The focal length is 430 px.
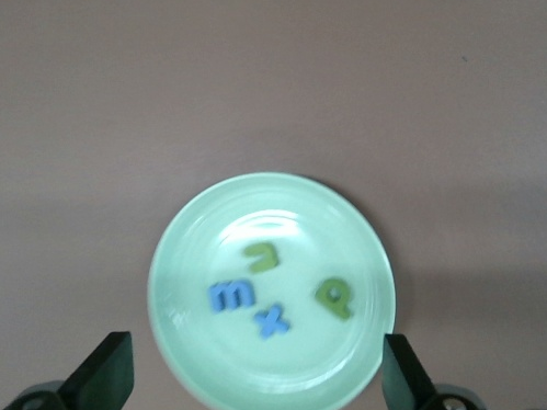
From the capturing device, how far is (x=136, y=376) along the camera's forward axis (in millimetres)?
391

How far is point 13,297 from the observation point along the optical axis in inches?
16.50

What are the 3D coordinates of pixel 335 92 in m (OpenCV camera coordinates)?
(0.052, -0.093, 0.349)

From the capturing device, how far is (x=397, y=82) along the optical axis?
338mm

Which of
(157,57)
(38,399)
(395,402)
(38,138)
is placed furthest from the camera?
(38,138)

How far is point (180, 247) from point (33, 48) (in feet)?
0.814

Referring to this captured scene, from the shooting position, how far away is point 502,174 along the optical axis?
0.321 meters

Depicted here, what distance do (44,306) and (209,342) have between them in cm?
17.2

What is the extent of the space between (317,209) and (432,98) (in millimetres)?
128

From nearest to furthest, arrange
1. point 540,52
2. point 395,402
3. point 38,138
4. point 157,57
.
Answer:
1. point 395,402
2. point 540,52
3. point 157,57
4. point 38,138

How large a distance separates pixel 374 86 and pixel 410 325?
0.639ft

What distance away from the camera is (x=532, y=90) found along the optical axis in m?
0.316

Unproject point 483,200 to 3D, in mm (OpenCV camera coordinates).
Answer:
(164, -4, 324)

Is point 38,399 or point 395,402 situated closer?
point 38,399

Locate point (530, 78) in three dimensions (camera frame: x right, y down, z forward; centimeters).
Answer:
(19.7, -9.7, 31.6)

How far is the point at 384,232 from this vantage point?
341 millimetres

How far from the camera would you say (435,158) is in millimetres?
332

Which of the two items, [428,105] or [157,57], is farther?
[157,57]

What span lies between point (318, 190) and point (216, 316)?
0.142 meters

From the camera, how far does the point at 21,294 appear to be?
417mm

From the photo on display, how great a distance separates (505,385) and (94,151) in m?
0.401

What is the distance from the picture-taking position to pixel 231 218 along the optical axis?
0.361 m

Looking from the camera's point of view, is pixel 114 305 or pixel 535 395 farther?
pixel 114 305
